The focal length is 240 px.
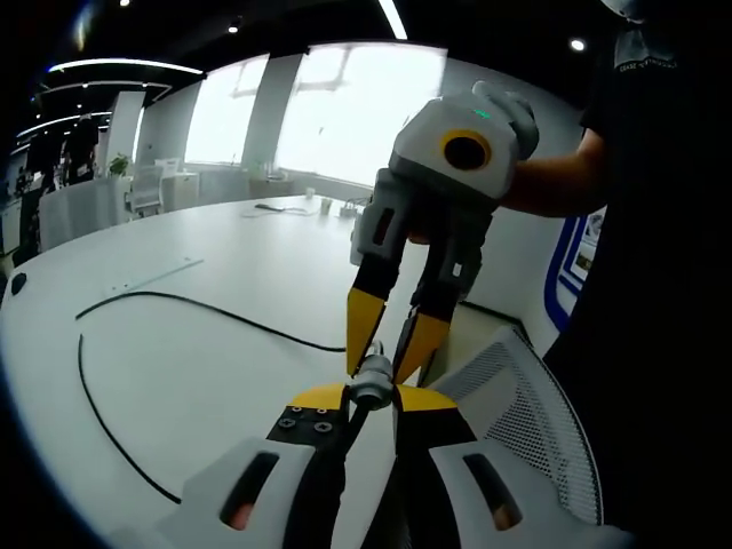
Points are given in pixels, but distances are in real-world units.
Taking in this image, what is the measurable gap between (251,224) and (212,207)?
16.13 inches

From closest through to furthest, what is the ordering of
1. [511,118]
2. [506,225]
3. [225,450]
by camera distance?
[511,118] < [225,450] < [506,225]

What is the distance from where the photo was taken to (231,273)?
51.2 centimetres

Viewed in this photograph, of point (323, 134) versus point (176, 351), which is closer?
point (176, 351)

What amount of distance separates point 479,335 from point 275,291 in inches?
80.78

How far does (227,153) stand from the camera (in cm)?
295.3

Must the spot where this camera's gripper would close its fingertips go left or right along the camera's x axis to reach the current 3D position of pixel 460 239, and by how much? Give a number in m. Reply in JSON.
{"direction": "right", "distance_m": 0.057}

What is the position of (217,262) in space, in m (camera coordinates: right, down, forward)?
(-0.396, -0.042, 0.543)

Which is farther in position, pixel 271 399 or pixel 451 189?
pixel 271 399

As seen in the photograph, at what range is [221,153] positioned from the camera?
9.796ft

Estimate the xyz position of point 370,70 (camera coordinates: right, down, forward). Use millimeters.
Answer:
(3, -2485, 2101)

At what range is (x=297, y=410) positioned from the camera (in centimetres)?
8.1

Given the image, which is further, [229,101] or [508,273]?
[229,101]

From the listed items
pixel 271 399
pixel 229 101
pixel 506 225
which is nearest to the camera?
pixel 271 399

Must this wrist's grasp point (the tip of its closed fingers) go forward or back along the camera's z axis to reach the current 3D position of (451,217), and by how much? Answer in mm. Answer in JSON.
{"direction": "forward", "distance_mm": 40}

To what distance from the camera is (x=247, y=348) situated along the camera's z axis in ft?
1.082

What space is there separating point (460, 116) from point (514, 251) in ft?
8.583

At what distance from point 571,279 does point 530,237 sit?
0.795 m

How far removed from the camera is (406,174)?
150 mm

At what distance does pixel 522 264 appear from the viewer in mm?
2248

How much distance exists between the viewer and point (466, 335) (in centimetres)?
201.1

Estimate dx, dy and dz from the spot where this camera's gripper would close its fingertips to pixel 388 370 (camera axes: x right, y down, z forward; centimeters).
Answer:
(0.7, -0.8, 1.2)

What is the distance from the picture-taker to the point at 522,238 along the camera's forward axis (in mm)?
2172

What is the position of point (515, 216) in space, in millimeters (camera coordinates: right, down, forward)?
(1508, -639, 2131)

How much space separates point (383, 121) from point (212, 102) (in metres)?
3.322

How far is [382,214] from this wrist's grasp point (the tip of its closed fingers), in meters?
0.106

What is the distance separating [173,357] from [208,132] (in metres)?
4.537
